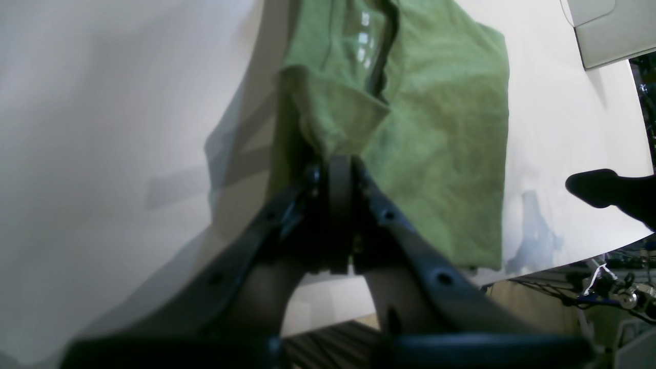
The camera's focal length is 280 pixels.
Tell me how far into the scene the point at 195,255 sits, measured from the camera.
12.4 cm
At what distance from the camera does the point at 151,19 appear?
12.9 cm
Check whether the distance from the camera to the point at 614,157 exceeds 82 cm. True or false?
False
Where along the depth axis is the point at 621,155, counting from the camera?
59.6 cm
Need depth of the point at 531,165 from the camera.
34.6 cm
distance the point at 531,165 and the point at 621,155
45.7 cm
